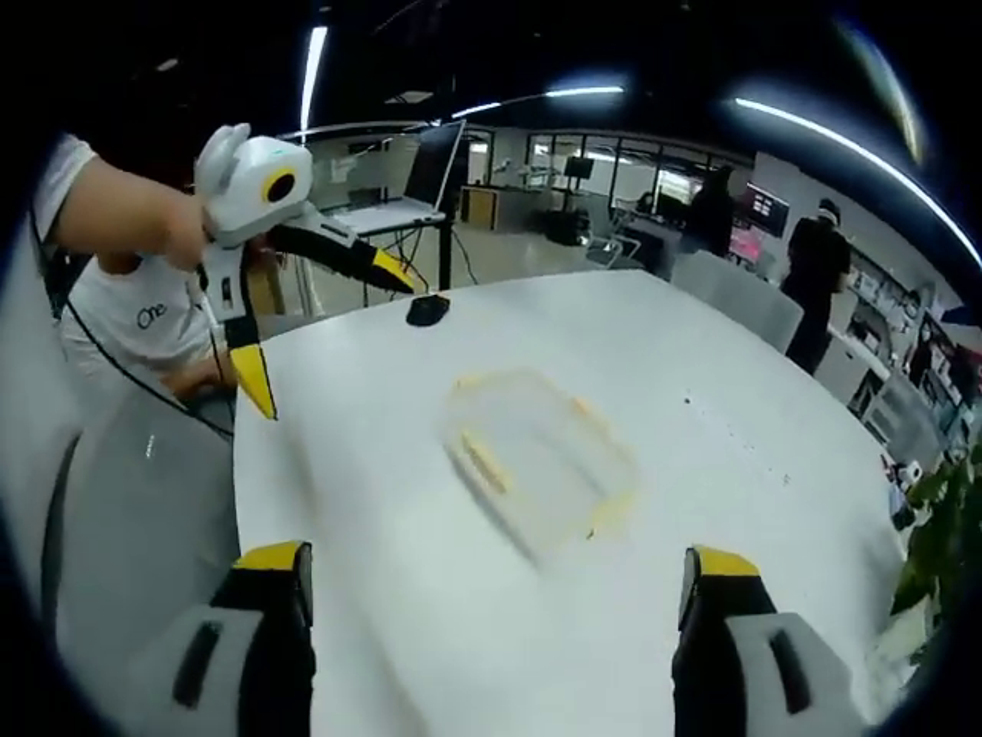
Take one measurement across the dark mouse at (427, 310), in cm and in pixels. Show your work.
True size ≈ 6.8 cm
Edges: (408, 310), (447, 310)
Size in the image = 447 - 408 = 39 px
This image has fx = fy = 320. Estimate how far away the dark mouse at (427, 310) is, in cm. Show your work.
Depth = focal length * true size / size in the image = 320 * 6.8 / 39 = 55.8 cm
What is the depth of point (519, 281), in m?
0.762
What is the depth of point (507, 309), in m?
0.625
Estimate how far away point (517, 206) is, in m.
4.472
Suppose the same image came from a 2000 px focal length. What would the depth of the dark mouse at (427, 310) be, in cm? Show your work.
Depth = focal length * true size / size in the image = 2000 * 6.8 / 39 = 348.7 cm
